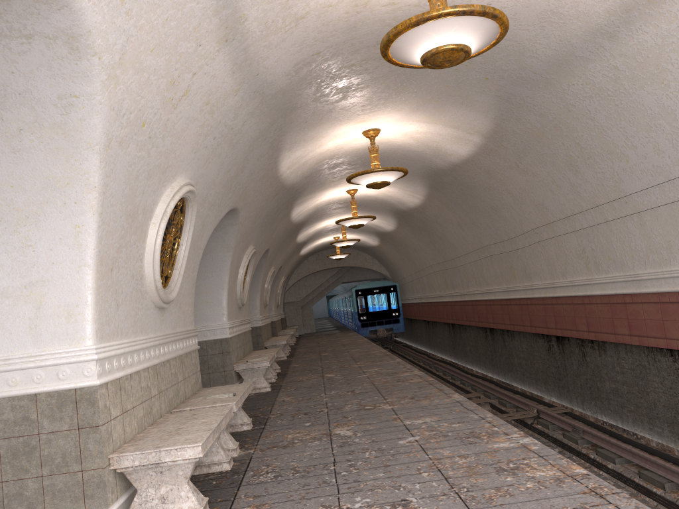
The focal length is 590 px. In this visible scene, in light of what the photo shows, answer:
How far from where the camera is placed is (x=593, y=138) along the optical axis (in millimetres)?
7050

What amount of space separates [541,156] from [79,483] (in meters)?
7.05

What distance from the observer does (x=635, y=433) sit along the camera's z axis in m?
8.06

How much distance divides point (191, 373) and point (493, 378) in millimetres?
9650

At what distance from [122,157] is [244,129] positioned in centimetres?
255

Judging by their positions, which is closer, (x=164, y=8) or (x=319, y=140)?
(x=164, y=8)

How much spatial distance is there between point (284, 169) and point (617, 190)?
4.87 meters

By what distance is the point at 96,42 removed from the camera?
10.1 ft

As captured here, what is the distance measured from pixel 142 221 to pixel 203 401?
2.06 metres

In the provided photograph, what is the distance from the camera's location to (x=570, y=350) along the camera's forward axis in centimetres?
998

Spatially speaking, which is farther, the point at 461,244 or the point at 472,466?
the point at 461,244

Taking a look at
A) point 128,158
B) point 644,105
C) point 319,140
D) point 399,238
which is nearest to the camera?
point 128,158

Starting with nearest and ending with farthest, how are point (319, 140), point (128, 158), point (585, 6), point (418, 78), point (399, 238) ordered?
1. point (128, 158)
2. point (585, 6)
3. point (418, 78)
4. point (319, 140)
5. point (399, 238)

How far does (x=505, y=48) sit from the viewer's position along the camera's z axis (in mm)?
6328

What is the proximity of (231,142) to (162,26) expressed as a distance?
2.76 metres

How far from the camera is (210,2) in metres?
3.87

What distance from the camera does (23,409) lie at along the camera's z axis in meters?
3.78

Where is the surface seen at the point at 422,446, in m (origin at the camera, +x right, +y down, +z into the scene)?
(0.72, 1.65, 5.06)

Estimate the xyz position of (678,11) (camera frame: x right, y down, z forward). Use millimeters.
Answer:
(2731, -1957, 4734)

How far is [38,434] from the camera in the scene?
3.76m

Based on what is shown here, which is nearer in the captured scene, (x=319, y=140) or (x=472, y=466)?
(x=472, y=466)

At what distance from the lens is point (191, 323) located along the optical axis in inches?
272

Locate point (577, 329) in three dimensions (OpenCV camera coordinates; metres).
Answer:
(3.80, 1.20, 9.38)
